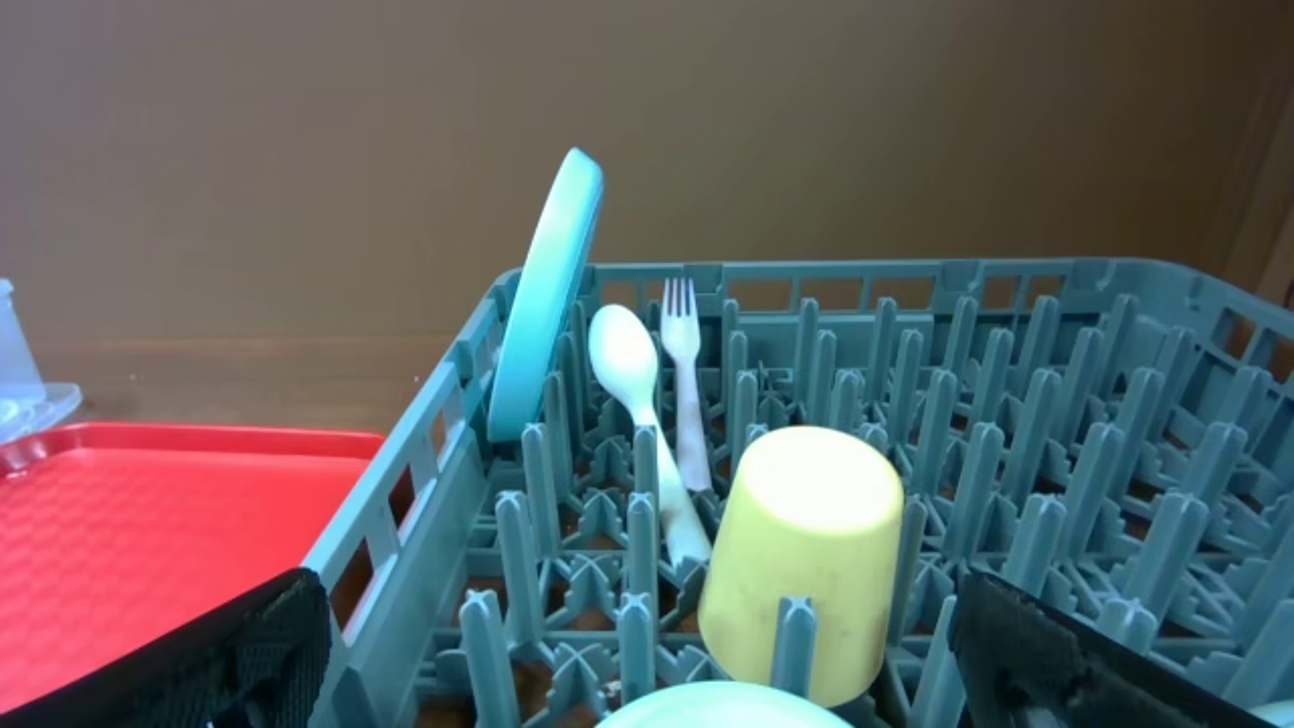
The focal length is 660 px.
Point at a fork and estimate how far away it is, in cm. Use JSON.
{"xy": [680, 330], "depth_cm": 41.3}
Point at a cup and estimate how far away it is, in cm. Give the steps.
Location: (805, 544)
Opposite edges: (716, 539), (892, 583)
Apparent size = √((892 − 716)² + (583 − 539)²) = 181 px
Actual size ≈ 6.3 cm
Depth = focal length × actual size / apparent size = 660 × 6.3 / 181 = 23.0 cm
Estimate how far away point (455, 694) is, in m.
0.272
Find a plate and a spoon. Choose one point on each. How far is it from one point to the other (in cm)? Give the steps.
Plate: at (569, 219), depth ≈ 32.5 cm
Spoon: at (621, 350), depth ≈ 33.3 cm
Offset in the image plane ≈ 7.0 cm
Depth offset = 33.3 − 32.5 = 0.8 cm
Straight-line distance = √(offset in the image plane² + depth offset²) = √(7.0² + 0.8²) = 7.0 cm
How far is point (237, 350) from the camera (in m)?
0.613
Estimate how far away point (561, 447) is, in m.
0.371
